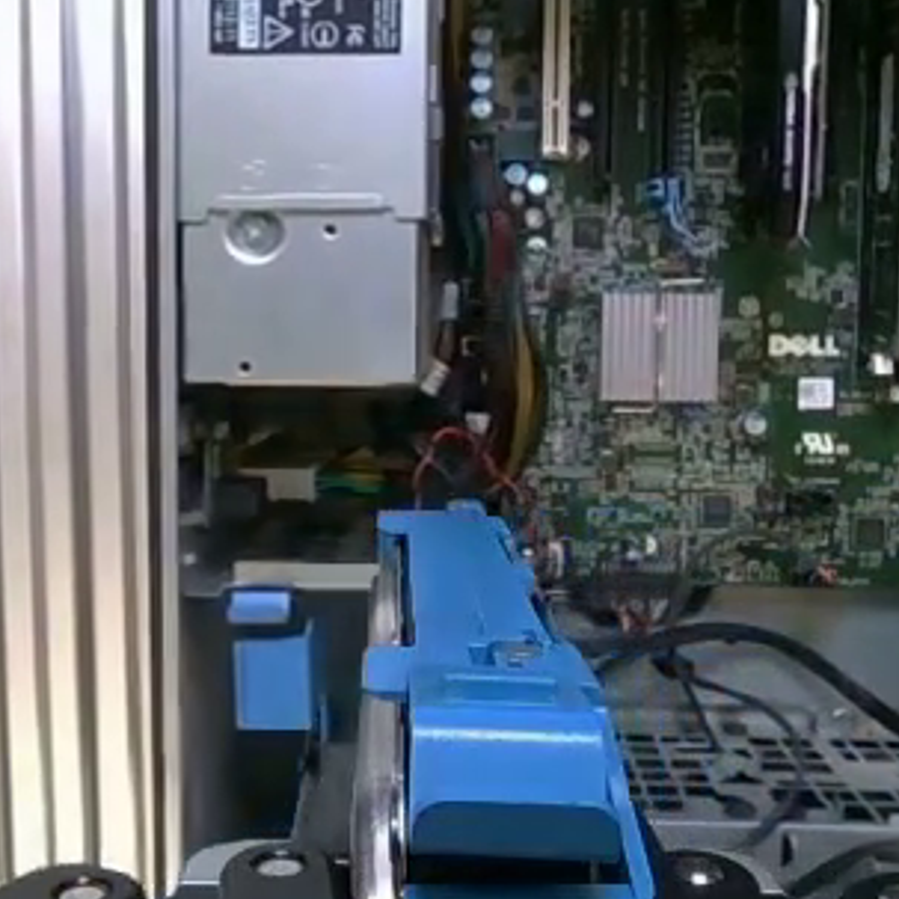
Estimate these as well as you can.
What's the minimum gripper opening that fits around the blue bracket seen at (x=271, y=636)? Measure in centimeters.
2.2 centimeters
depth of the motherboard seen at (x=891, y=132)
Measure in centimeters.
43.9 centimeters
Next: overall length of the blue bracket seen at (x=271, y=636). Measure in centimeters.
4.1 centimeters
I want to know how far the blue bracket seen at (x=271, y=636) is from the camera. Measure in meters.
0.336 meters
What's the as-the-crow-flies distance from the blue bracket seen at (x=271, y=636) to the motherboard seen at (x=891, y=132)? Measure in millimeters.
301 millimeters
